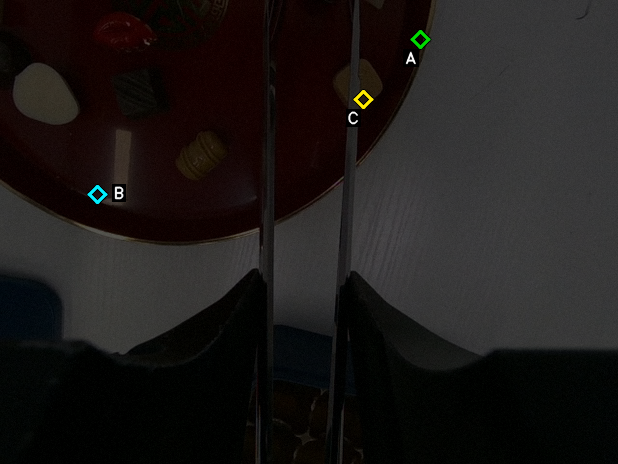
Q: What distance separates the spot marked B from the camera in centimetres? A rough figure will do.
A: about 25 cm
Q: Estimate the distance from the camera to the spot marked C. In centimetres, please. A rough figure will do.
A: about 23 cm
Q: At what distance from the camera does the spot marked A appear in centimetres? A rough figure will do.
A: about 21 cm
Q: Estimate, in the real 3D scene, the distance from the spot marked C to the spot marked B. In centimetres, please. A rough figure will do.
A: about 18 cm
